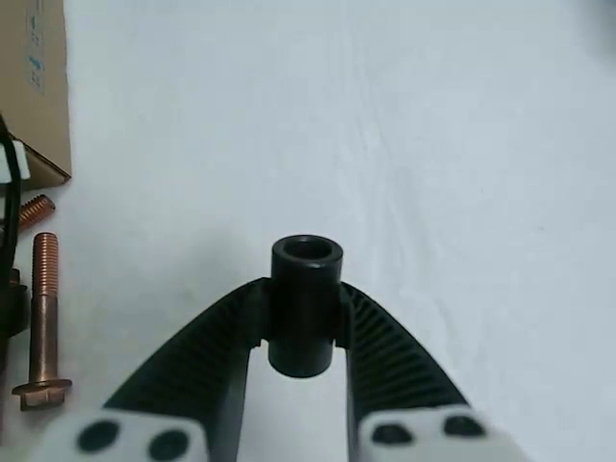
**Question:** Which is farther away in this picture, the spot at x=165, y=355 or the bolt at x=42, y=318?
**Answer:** bolt at x=42, y=318

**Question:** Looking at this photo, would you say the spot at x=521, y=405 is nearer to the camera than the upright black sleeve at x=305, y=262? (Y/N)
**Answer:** N

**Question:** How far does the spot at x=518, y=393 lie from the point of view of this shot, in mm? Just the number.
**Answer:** 169

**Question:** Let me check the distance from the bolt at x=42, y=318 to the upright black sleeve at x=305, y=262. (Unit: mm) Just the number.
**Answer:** 132

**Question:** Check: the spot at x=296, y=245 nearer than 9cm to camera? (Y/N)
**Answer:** N

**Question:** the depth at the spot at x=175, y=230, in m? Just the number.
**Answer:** 0.200

